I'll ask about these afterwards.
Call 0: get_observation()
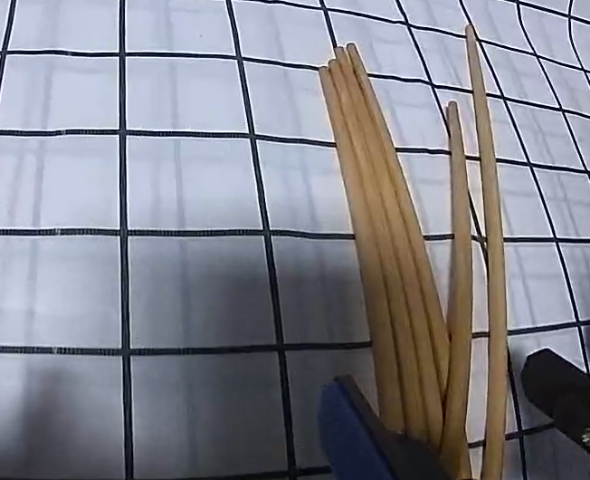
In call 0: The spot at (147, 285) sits 16.7 cm from the camera.
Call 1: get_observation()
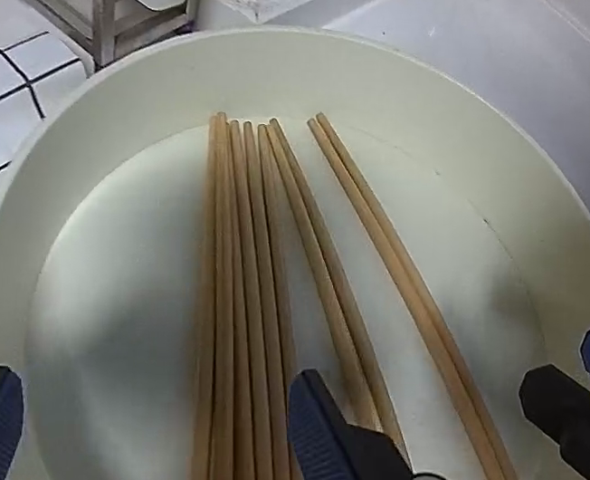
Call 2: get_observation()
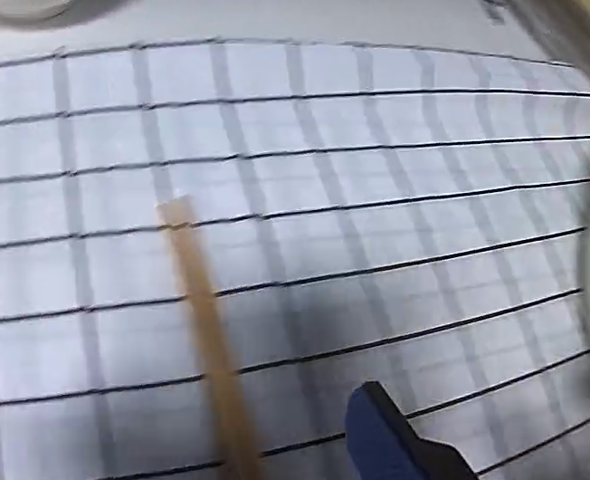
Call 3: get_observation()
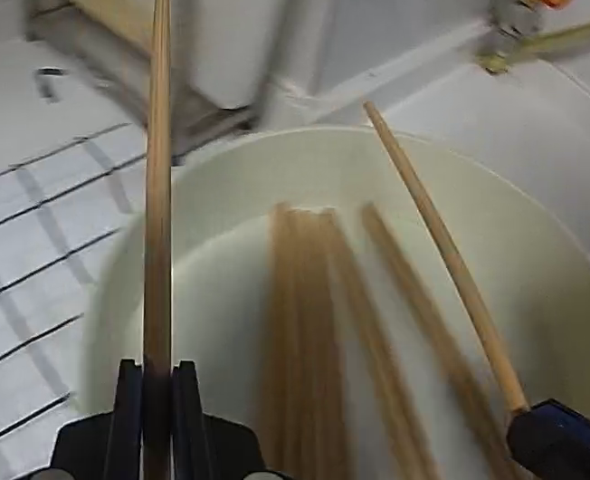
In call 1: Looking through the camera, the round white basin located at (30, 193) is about 19.6 cm away.
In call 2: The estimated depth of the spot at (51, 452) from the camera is 20.2 cm.
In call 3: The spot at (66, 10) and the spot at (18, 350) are 33.2 cm apart.
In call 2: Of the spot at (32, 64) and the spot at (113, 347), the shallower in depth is the spot at (113, 347).
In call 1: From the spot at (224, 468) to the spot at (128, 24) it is 25.3 cm.
